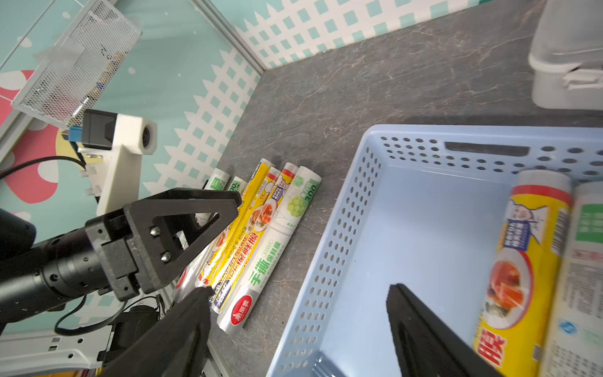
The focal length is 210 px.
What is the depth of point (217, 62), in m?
0.743
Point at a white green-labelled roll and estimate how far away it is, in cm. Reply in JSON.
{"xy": [239, 304], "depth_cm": 36.7}
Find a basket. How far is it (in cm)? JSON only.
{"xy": [415, 223], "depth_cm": 28.9}
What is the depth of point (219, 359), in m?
0.397
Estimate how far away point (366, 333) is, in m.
0.272
